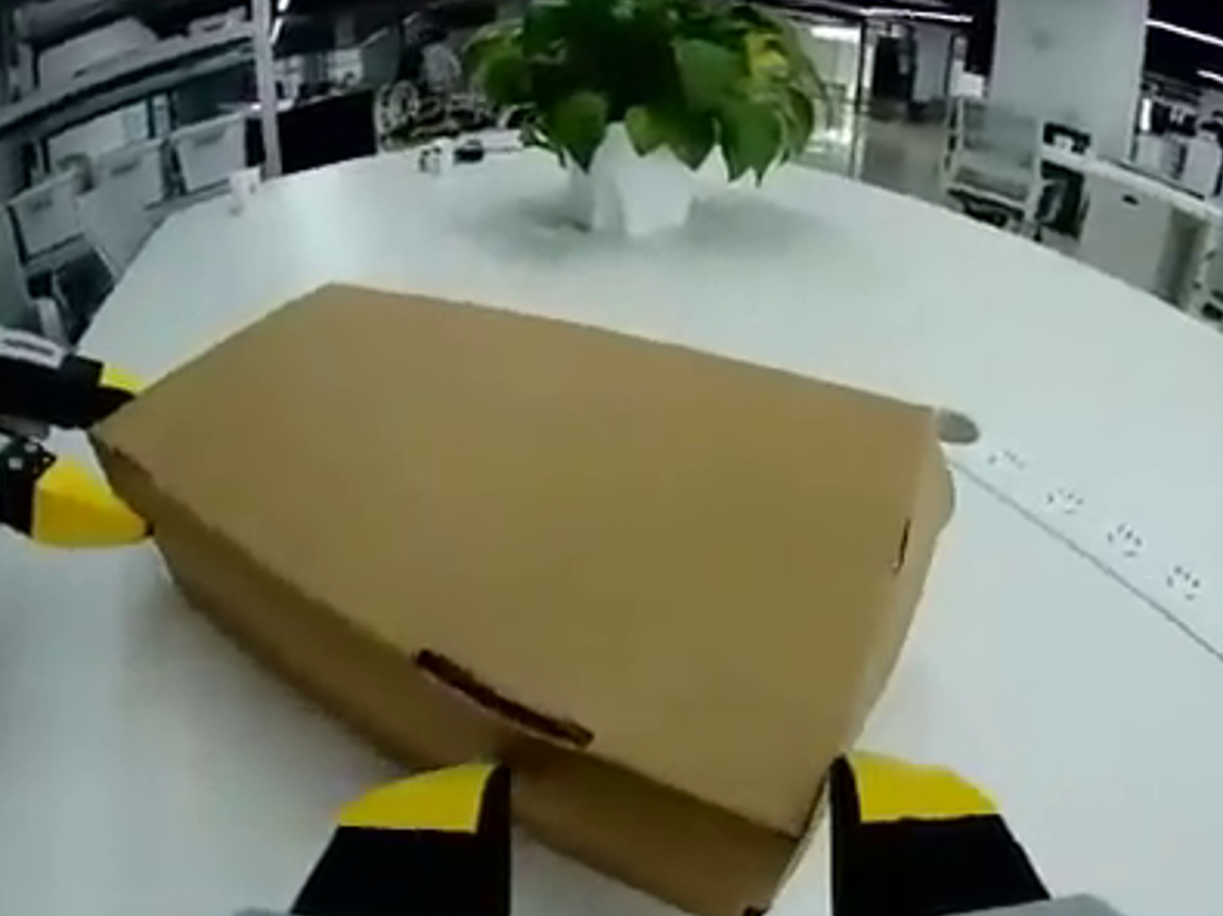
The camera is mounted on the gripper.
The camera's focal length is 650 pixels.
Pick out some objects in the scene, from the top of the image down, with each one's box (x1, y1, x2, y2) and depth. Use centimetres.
1. white office chair: [944, 96, 1040, 229]; 261.0 cm
2. white storage bin: [170, 114, 248, 192]; 163.6 cm

